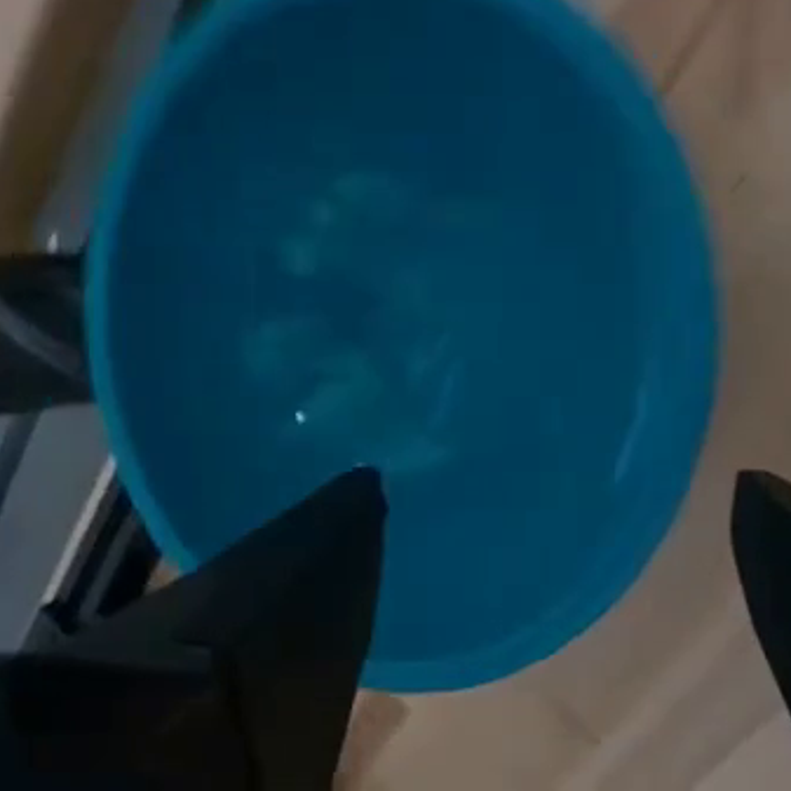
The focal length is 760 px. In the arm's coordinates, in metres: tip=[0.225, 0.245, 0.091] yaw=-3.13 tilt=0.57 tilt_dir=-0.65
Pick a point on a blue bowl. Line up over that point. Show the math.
Blue bowl: pixel (397, 299)
Where the gripper would land: (643, 480)
Gap right in the picture ~ -0.073 m
Gap up in the picture ~ 0.038 m
Picture right, in the arm's axes = (cos(yaw), sin(yaw)) = (cos(-3.13), sin(-3.13)) = (-1.000, -0.012)
Picture up, in the arm's axes = (-sin(yaw), cos(yaw)) = (0.012, -1.000)
Move = gap right * picture right + gap up * picture up = -0.073 * (-1.000, -0.012) + 0.038 * (0.012, -1.000) = (0.073, -0.037) m
New position = tip + move = (0.225, 0.245) + (0.073, -0.037) = (0.298, 0.208) m
Distance to move = sqrt(0.073**2 + (-0.037)**2) = 0.082 m
Lined up to begin with (within 0.02 m)? 0.082 >= 0.02, so no
